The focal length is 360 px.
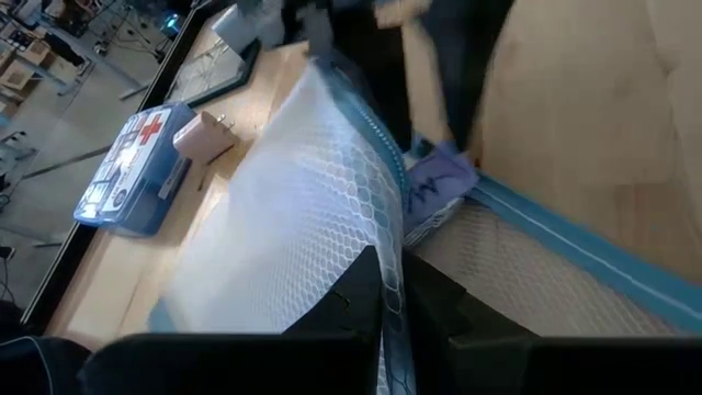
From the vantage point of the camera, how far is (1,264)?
9.063ft

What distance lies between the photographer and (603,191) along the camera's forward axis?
0.582 feet

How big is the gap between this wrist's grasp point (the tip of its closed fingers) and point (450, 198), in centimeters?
10.6

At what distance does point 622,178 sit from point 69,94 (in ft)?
16.710

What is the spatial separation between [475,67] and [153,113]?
1.334ft

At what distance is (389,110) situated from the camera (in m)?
0.207

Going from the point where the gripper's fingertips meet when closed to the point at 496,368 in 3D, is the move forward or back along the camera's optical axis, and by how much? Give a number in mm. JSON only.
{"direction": "back", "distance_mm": 66}

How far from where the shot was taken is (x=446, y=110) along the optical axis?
17.4 cm

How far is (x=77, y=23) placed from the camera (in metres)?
2.976

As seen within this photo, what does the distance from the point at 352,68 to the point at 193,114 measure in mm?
295

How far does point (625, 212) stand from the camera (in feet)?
0.552

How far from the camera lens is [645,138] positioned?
17.9 cm

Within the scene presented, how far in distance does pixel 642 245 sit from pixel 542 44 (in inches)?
5.83

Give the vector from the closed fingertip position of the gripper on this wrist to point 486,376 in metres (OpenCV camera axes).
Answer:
(0.007, 0.004, -0.064)

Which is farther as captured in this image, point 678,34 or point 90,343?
point 90,343

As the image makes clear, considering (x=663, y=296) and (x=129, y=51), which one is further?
(x=129, y=51)

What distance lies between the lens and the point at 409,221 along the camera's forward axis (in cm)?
20.9

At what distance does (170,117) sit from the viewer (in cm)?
40.2

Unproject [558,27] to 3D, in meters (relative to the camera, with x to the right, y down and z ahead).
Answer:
(0.139, -0.117, 0.237)

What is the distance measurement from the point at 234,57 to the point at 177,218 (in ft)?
0.769

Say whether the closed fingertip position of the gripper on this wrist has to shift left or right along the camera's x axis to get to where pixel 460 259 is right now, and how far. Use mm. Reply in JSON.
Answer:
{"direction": "right", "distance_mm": 50}

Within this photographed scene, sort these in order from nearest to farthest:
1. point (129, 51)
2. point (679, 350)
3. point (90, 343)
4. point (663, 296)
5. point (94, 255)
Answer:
point (679, 350), point (663, 296), point (90, 343), point (94, 255), point (129, 51)

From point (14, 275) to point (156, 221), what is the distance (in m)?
3.220

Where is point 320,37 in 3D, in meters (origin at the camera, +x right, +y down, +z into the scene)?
(-0.017, -0.086, 0.187)

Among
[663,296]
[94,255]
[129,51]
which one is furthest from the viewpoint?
[129,51]

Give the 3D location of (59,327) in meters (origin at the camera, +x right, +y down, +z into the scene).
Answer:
(-0.334, 0.144, 0.399)
